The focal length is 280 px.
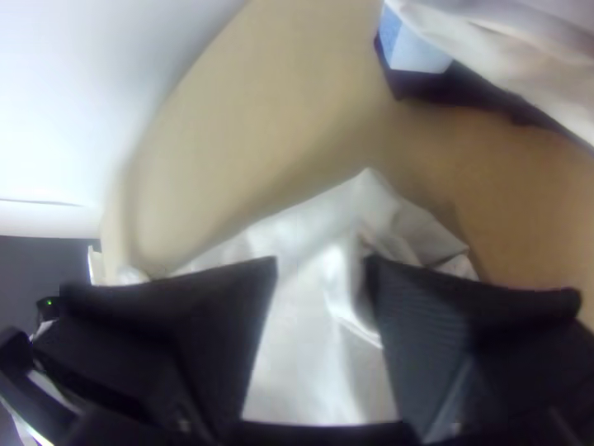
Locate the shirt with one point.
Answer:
(306, 330)

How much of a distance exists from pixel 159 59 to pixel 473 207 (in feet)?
1.912

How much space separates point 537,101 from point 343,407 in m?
0.218

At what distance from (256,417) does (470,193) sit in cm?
27.3

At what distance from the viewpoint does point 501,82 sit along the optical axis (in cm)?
8.2

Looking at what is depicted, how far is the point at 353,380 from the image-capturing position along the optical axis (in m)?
0.169

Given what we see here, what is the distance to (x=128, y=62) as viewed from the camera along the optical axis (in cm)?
42.2

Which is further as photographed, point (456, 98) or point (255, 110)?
point (255, 110)

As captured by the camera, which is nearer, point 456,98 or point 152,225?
point 456,98

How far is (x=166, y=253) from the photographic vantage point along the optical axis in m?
0.348

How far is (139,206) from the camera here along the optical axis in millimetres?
421

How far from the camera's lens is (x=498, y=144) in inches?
4.46

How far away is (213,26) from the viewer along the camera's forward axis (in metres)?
0.413

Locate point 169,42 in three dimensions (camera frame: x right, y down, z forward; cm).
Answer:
(-25.2, -32.7, 41.6)

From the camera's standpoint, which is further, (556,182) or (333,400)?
(333,400)

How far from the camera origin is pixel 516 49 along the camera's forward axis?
0.066 meters

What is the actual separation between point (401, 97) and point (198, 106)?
0.785 feet

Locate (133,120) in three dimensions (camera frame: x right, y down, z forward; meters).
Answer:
(-0.428, -0.244, 0.606)
